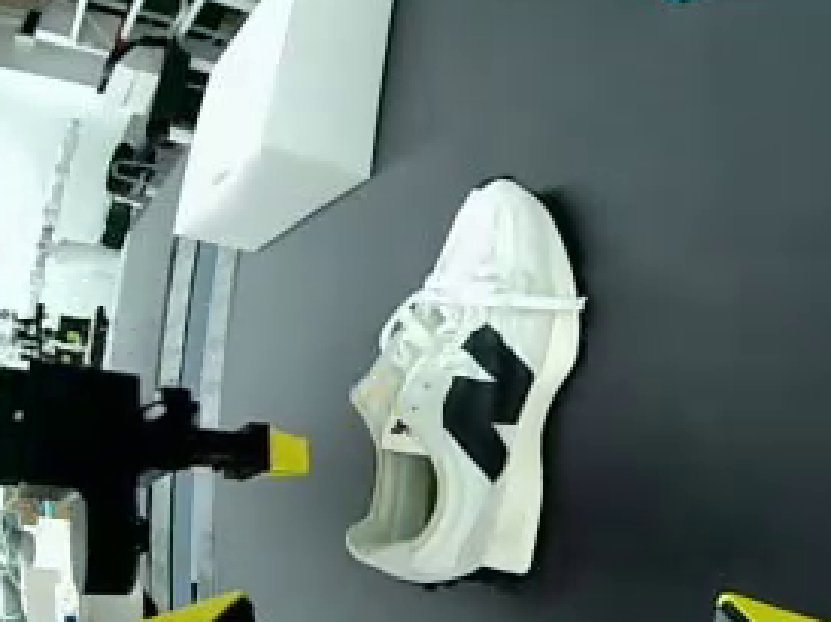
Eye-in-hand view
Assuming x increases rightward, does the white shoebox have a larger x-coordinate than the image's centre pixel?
No.

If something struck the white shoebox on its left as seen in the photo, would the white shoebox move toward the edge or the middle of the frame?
The middle.

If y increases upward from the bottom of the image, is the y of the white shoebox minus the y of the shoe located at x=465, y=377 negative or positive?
Positive.

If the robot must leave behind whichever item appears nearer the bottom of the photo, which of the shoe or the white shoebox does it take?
The white shoebox.

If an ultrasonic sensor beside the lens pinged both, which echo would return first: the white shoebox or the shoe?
The shoe.

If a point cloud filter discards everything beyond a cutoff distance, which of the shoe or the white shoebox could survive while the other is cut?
The shoe.

